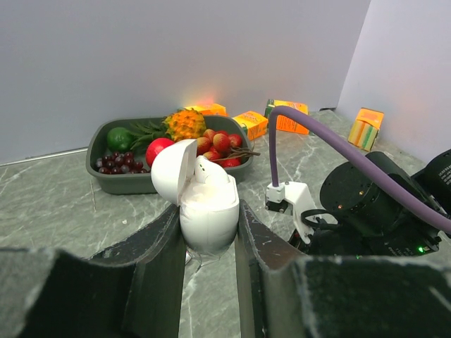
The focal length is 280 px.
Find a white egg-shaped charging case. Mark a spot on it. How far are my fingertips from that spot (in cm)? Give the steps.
Where the fingertips would meet: pixel (213, 203), depth ≈ 14.9 cm
White egg-shaped charging case: pixel (194, 183), depth ≈ 13.0 cm
Ahead = object depth − fingertip depth = 13.0 − 14.9 = -1.9 cm
Right of the fingertips ≈ -0.8 cm
Down from the fingertips ≈ -1.2 cm
Straight-line distance = √(ahead² + right² + down²) = √((-1.9)² + (-0.8)² + (-1.2)²) = 2.4 cm
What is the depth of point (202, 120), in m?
0.679
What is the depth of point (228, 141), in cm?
62.1
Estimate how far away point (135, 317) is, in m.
0.062
